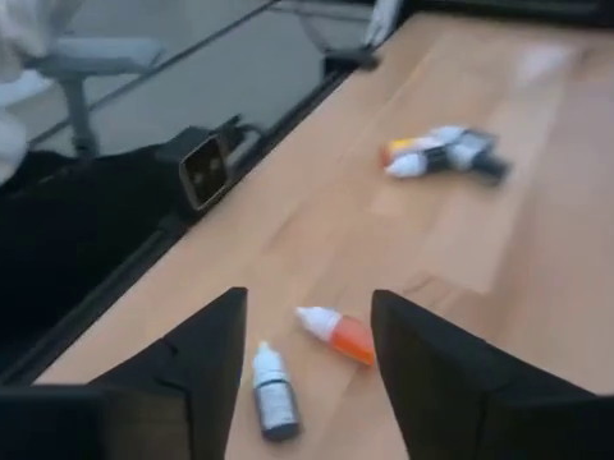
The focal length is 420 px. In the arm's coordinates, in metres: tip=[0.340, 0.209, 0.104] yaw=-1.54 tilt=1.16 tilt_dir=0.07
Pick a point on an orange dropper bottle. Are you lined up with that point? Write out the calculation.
Orange dropper bottle: pixel (335, 335)
Spot straight below the gripper: (325, 451)
Offset right in the image ≈ 0.010 m
Offset up in the image ≈ 0.052 m
Image right, in the arm's axes = (cos(yaw), sin(yaw)) = (cos(-1.54), sin(-1.54)) = (0.031, -1.000)
Image up, in the arm's axes = (-sin(yaw), cos(yaw)) = (1.000, 0.031)
Move = offset right × image right + offset up × image up = 0.010 × (0.031, -1.000) + 0.052 × (1.000, 0.031) = (0.052, -0.008) m
Target = tip + move = (0.340, 0.209) + (0.052, -0.008) = (0.392, 0.201) m
Length of the move = √(0.052² + (-0.008)²) = 0.053 m
Lined up (within 0.02 m)? 0.053 ≥ 0.02, so no
